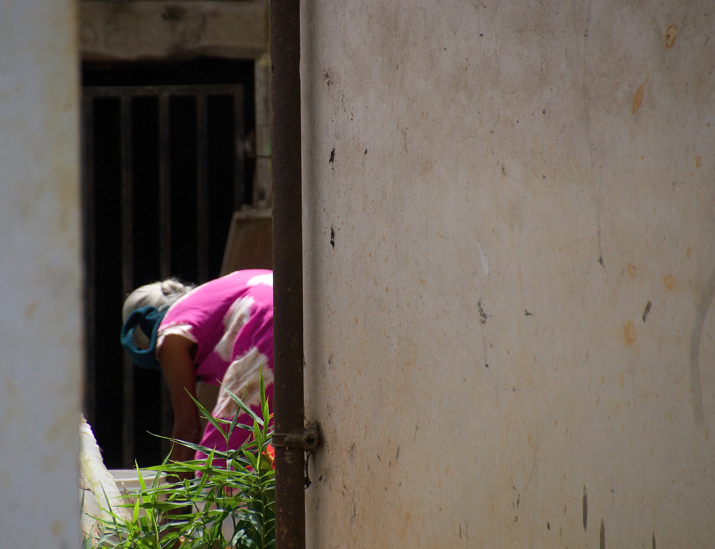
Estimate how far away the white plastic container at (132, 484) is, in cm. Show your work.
Edges: (115, 483), (166, 483)
Real size ≈ 16.2 cm
Apparent size = 166 - 115 = 51 px
Focal length ≈ 3270 px
Distance = focal length × real size / apparent size = 3270 × 16.2 / 51 = 1038.7 cm
